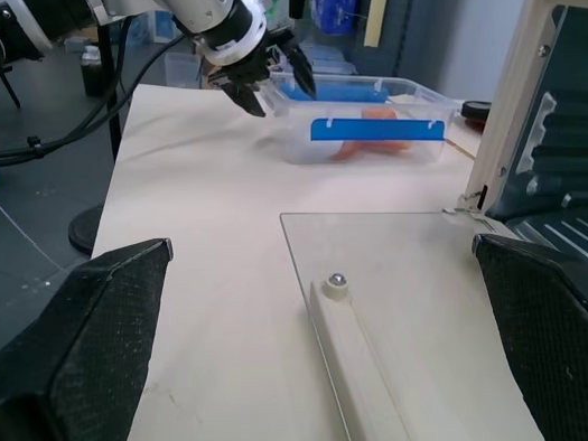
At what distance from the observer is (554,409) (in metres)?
0.069

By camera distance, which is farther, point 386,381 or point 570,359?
point 386,381

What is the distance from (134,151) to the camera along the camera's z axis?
44.9 centimetres

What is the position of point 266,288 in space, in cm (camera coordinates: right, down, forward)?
(-1.7, 4.2, 27.6)

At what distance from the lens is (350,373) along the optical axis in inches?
7.75

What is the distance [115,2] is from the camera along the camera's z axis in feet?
1.147

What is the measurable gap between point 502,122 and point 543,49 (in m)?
0.052

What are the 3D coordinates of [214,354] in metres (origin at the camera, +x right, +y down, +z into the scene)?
(-0.041, 0.069, 0.228)

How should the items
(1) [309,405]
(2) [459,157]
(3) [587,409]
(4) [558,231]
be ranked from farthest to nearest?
1. (2) [459,157]
2. (4) [558,231]
3. (1) [309,405]
4. (3) [587,409]

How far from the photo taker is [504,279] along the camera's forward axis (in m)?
0.087

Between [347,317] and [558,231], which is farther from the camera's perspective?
[558,231]

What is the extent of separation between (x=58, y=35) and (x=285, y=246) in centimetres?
24.1

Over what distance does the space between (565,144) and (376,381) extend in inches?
9.22

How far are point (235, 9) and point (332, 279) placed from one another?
25.3 cm

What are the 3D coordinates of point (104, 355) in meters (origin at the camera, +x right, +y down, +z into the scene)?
(-0.029, 0.021, 0.068)

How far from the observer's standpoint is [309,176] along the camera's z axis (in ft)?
1.442

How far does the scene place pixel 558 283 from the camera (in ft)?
0.229

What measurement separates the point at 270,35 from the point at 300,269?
0.238 m

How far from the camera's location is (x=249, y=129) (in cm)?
54.4

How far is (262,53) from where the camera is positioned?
1.349 ft

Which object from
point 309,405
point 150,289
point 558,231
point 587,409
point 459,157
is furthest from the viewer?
point 459,157

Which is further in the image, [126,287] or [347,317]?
[347,317]

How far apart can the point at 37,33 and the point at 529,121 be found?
0.361 metres
